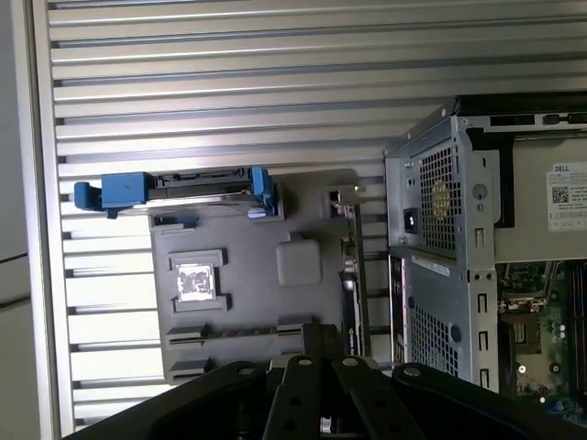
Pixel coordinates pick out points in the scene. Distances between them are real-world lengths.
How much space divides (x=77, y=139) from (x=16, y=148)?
1.089m

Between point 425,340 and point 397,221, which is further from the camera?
point 397,221

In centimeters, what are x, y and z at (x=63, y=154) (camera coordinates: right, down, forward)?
(-24.1, -7.3, 37.5)

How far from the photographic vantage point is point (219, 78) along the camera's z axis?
37.5cm

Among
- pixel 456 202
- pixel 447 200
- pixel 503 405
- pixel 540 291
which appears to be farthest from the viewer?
pixel 540 291

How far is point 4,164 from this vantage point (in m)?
1.185

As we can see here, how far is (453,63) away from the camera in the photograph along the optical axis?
0.375m

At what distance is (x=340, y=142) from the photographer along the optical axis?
0.376m

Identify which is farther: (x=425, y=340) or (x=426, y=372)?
(x=425, y=340)

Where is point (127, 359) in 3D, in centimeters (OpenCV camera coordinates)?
(-17.6, 14.3, 37.8)

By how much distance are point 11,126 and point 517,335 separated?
1.491 metres

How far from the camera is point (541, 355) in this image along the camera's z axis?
14.60 inches

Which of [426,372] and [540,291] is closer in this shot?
[426,372]

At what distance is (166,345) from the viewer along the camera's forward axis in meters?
0.369

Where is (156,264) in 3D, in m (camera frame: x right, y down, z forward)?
(-0.141, 0.041, 0.369)

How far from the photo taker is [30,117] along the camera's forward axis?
372mm

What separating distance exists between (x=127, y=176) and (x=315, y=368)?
170mm

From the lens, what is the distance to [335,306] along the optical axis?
372 millimetres

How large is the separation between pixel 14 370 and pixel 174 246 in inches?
48.84

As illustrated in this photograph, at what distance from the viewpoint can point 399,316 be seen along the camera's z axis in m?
0.345

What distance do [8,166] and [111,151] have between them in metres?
1.112

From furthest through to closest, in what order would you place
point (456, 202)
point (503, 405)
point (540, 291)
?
1. point (540, 291)
2. point (456, 202)
3. point (503, 405)

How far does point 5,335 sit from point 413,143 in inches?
56.99
